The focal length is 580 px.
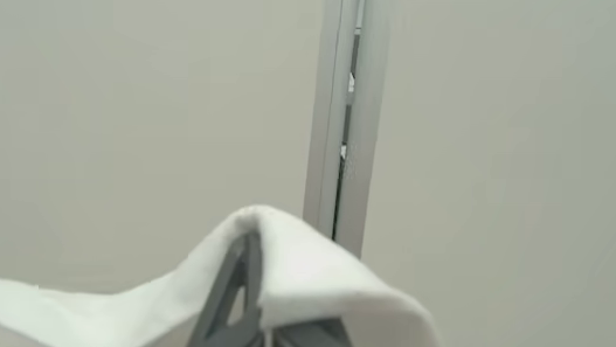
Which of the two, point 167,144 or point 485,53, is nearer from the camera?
point 485,53

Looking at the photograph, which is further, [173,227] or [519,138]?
[173,227]

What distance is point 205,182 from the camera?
27.15 inches

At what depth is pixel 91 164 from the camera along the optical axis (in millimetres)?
711

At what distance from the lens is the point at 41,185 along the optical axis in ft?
2.377

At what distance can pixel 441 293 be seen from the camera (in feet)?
2.153

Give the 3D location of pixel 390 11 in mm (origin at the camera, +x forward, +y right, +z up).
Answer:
(642, 88, 177)

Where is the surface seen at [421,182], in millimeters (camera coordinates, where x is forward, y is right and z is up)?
(654, 124, -11)

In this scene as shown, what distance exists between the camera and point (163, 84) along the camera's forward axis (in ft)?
2.256

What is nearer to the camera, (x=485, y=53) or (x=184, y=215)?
(x=485, y=53)

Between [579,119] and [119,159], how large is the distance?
52.4cm

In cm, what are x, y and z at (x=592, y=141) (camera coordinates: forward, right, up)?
(62.0, 29.2, 3.2)

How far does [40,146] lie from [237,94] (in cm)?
27.4

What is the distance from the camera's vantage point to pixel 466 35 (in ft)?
2.070

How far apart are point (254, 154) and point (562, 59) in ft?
1.130

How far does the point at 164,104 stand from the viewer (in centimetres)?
69.0

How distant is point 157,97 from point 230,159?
0.119m

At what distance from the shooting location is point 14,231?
2.414 feet

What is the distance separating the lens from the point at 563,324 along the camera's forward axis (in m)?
0.635

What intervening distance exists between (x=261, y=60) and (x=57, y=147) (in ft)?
0.946

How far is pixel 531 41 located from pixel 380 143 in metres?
0.186
